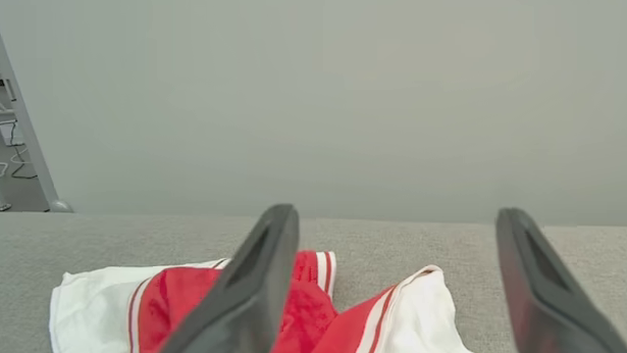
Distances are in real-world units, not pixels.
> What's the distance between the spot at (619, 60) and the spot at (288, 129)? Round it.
~43 cm.
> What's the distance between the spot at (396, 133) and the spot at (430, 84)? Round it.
~8 cm.
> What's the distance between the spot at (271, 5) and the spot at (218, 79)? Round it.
~13 cm.
